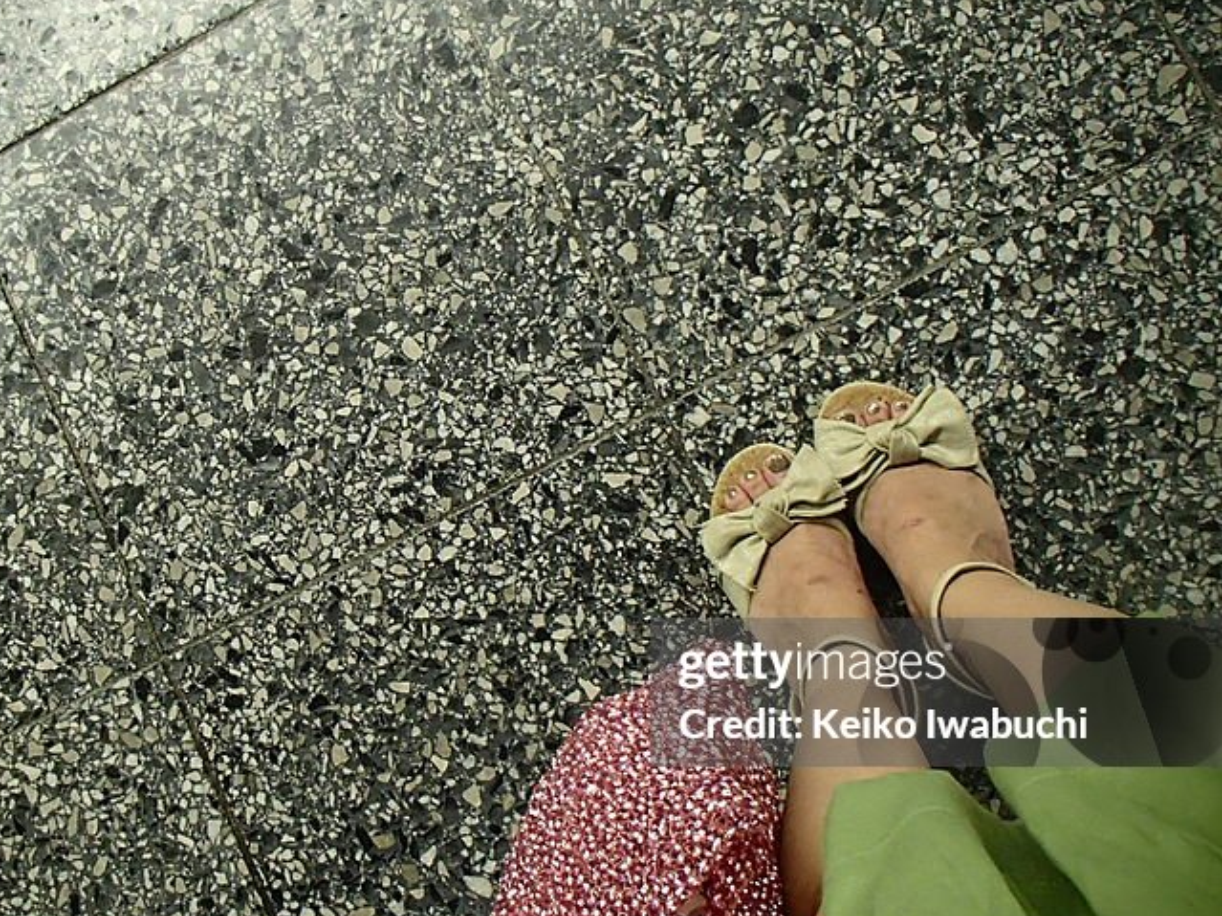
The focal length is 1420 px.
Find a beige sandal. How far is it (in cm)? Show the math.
Pixel: (899, 448)
Opposite edges: (869, 381), (978, 687)
Size in pixels = √((978 − 869)² + (687 − 381)²) = 325 px
Real size ≈ 19.0 cm
Distance = focal length × real size / size in pixels = 1420 × 19.0 / 325 = 83.0 cm
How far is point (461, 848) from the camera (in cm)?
85.0
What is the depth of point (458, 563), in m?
0.871
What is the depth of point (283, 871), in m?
0.858
